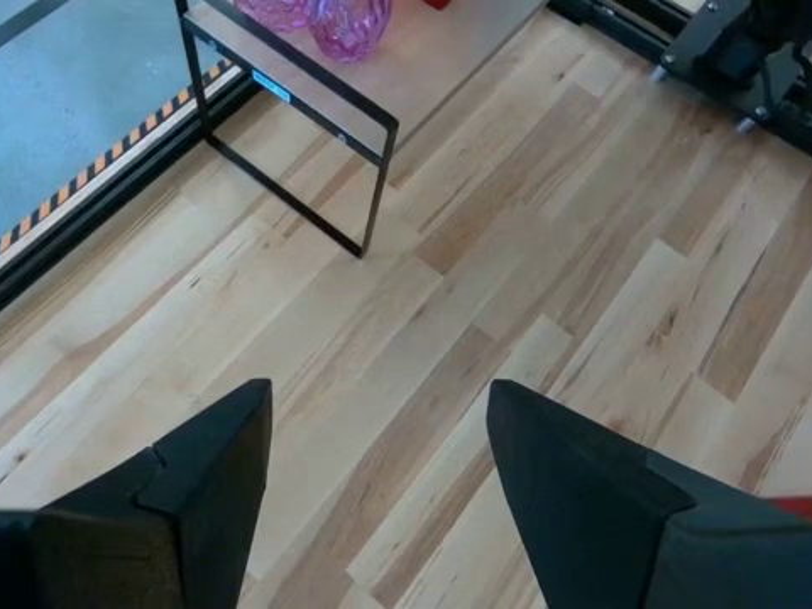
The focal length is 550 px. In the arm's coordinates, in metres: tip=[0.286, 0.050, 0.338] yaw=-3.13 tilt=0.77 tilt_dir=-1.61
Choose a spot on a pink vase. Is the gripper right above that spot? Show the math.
Pink vase: pixel (347, 26)
Going straight down, the gripper lands at: (331, 516)
Error right in the picture ~ 0.003 m
Error up in the picture ~ 0.306 m
Picture right, in the arm's axes = (cos(yaw), sin(yaw)) = (cos(-3.13), sin(-3.13)) = (-1.000, -0.012)
Picture up, in the arm's axes = (-sin(yaw), cos(yaw)) = (0.012, -1.000)
Move = error right * picture right + error up * picture up = 0.003 * (-1.000, -0.012) + 0.306 * (0.012, -1.000) = (0.001, -0.306) m
New position = tip + move = (0.286, 0.050) + (0.001, -0.306) = (0.287, -0.256) m
Distance to move = sqrt(0.001**2 + (-0.306)**2) = 0.306 m
Lined up (within 0.02 m)? 0.306 >= 0.02, so no
